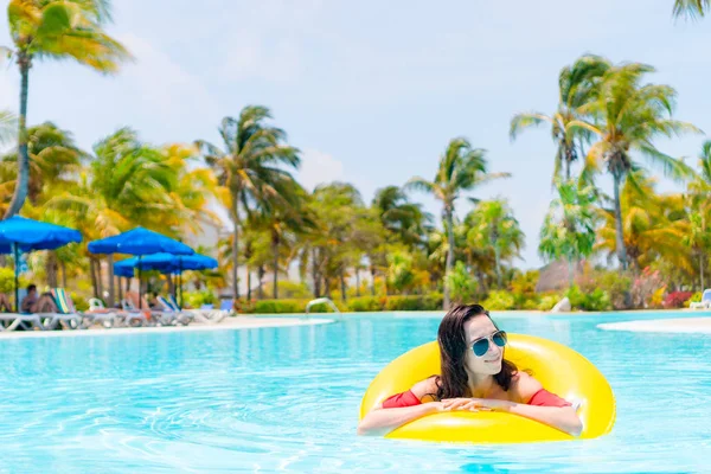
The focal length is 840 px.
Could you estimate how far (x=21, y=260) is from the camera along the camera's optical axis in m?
20.8

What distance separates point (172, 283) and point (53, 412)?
29.0 metres

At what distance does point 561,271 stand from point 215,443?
38173mm

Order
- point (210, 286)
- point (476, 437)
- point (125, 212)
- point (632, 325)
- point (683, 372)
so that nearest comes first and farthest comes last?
point (476, 437) → point (683, 372) → point (632, 325) → point (125, 212) → point (210, 286)

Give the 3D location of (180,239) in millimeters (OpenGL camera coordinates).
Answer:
(-6603, -112, -31547)

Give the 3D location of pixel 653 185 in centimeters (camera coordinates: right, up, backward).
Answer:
(1381, 239, -3869)

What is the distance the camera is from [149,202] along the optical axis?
27219 mm

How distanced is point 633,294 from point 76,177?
21328 mm

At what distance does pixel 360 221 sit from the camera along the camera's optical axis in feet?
137

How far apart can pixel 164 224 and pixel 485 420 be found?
2534 centimetres

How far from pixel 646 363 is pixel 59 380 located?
632 centimetres

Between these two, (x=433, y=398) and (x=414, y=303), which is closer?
(x=433, y=398)

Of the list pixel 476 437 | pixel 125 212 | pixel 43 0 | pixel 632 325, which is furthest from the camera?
pixel 125 212

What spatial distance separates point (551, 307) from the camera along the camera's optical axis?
29031mm

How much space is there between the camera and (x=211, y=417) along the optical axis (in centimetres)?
571

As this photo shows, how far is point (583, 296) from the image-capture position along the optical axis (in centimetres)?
2808

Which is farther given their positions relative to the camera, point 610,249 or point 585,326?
point 610,249

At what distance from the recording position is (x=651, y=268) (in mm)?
34500

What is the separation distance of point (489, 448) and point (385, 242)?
39967 mm

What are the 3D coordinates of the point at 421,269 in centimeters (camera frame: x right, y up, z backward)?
(349, -173, -4428)

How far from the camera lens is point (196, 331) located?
59.1 feet

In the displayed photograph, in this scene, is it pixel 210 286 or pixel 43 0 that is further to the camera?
pixel 210 286

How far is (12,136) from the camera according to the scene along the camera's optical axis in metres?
19.7
